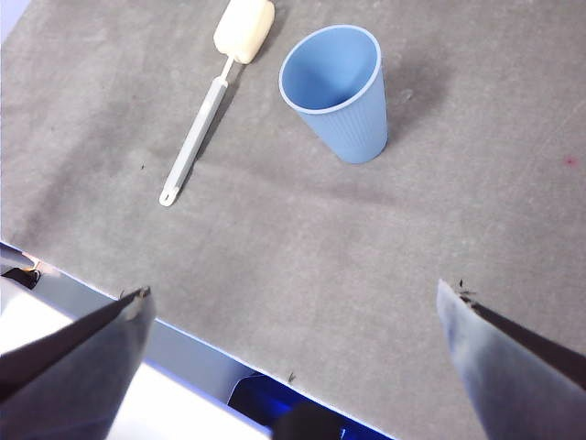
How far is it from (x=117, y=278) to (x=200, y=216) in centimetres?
11.9

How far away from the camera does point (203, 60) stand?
1.802 feet

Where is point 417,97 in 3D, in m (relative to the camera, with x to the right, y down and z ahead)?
(0.116, -0.120, 0.410)

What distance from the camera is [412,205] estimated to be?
1.226 ft

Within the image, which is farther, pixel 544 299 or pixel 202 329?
pixel 202 329

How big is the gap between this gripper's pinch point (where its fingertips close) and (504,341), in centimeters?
6.0

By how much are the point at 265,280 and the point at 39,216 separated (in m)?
0.356

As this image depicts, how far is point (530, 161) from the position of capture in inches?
13.72

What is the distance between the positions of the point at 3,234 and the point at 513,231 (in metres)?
0.630

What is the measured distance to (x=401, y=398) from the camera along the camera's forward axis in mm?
323

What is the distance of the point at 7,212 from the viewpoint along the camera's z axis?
0.586 meters

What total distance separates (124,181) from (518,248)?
446 mm

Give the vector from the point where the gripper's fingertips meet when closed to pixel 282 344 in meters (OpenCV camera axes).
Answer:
(-0.016, 0.088, 0.240)

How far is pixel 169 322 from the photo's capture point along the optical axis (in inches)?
16.71

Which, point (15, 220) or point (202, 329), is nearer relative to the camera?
point (202, 329)

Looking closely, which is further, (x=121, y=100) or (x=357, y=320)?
(x=121, y=100)

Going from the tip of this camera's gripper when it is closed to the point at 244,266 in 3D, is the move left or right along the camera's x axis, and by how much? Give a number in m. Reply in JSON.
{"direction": "left", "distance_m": 0.057}

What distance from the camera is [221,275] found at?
422 millimetres

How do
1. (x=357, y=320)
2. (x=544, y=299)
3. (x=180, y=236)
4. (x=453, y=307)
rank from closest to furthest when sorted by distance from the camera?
(x=453, y=307), (x=544, y=299), (x=357, y=320), (x=180, y=236)

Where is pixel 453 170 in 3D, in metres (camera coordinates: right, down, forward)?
(0.137, -0.043, 0.370)

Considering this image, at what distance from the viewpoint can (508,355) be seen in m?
0.099

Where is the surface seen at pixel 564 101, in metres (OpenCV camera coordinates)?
(0.226, -0.101, 0.355)

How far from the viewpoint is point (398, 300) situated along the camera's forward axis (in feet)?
1.146

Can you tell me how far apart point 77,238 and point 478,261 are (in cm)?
45.8

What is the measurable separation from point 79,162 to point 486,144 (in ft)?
1.669

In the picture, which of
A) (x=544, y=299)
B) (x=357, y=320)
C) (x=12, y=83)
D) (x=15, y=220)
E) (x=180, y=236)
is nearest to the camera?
(x=544, y=299)

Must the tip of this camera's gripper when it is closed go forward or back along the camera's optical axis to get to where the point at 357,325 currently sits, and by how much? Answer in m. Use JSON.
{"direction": "forward", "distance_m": 0.221}
